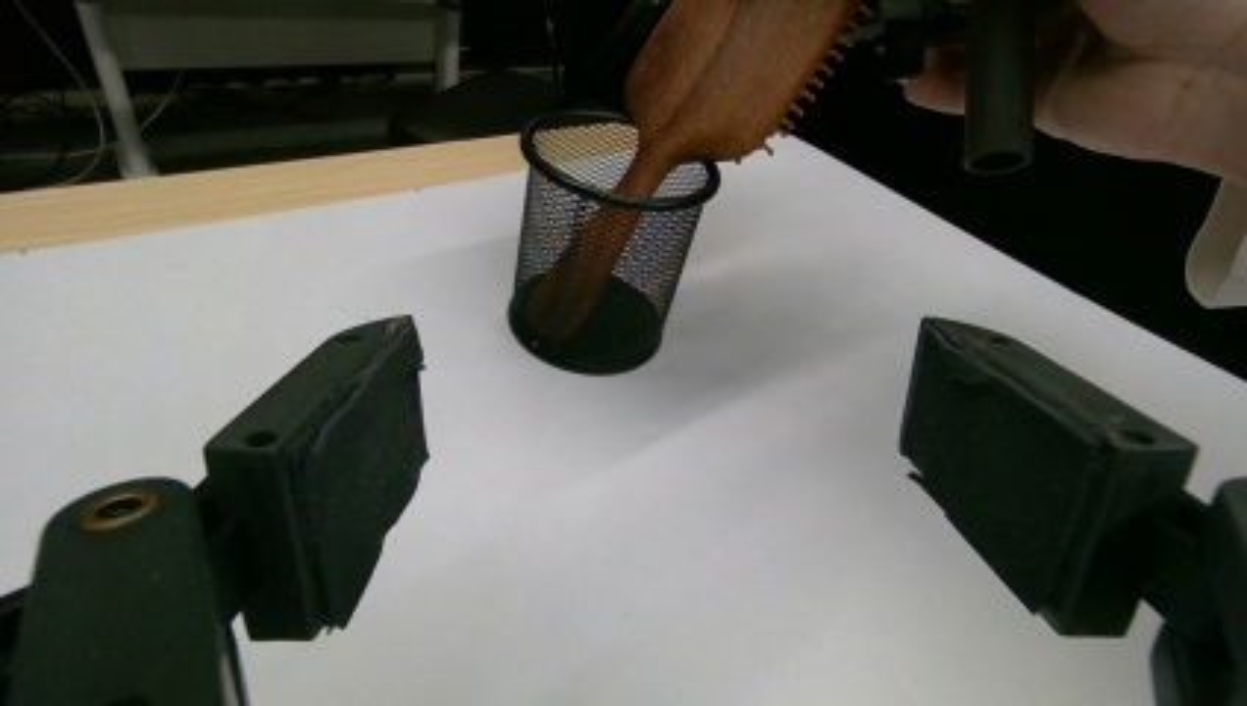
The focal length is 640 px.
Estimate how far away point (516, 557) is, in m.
0.235
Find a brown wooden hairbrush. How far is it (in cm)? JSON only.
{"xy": [730, 66], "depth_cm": 28.4}
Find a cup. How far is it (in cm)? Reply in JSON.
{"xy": [589, 301], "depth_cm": 29.1}
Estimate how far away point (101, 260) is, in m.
0.310
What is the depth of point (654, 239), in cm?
27.2
